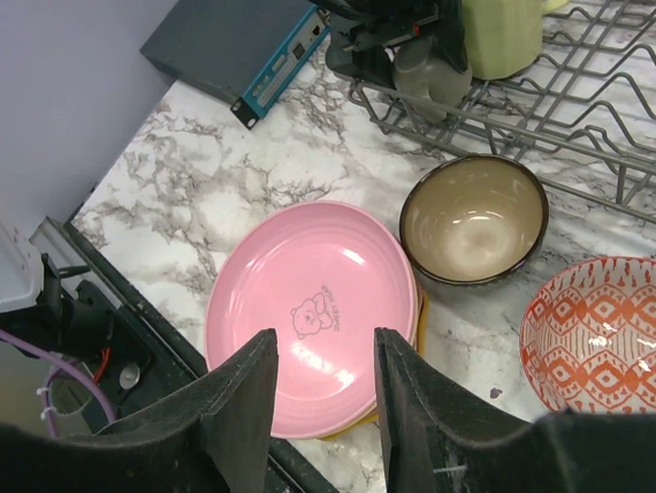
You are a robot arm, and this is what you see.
[request] Measuring x from the photo's centre, increasing to the left, is the brown bowl near (475, 215)'s horizontal error negative or positive?
[reply] Negative
[request] If the image were rotated 180 degrees, which side would the brown bowl near (475, 215) be on, right or left?
[reply] Left
